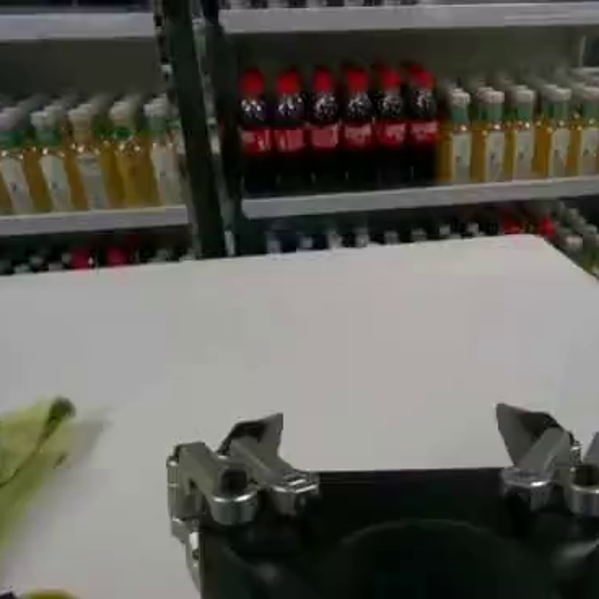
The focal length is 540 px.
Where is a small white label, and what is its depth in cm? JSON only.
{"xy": [13, 178], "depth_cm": 107.2}
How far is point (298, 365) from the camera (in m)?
0.465
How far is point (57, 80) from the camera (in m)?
1.260
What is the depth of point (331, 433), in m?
0.387
